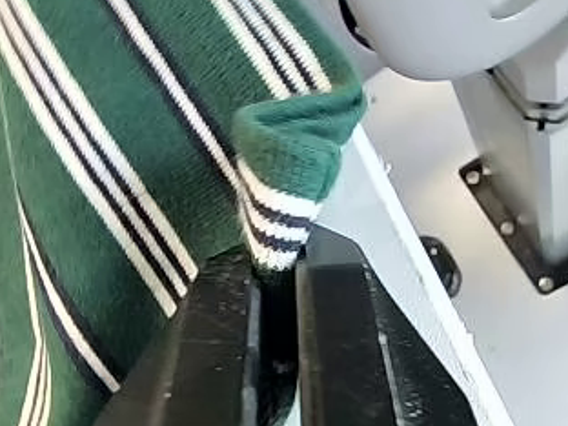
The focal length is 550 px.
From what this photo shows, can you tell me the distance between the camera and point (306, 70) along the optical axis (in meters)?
0.10

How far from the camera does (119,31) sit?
118mm

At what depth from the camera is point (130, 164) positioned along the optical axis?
0.342 ft

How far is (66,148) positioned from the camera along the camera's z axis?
0.11 metres

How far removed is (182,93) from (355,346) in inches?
2.42

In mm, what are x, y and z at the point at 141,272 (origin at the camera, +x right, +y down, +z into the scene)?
(-27, 11, 101)

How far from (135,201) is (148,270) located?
0.044ft

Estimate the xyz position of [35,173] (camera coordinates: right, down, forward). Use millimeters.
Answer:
(-54, -8, 115)

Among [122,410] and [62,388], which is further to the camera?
[62,388]

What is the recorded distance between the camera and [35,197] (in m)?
0.11

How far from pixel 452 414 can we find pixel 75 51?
103 millimetres

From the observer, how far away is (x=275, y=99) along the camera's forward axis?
94mm

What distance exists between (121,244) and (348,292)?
5.0 centimetres

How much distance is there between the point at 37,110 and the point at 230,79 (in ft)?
0.16

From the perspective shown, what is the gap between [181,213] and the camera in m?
0.10

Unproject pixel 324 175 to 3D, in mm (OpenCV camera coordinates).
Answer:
(6, -5, 77)

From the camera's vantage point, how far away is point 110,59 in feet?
0.38

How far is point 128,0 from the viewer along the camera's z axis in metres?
0.12
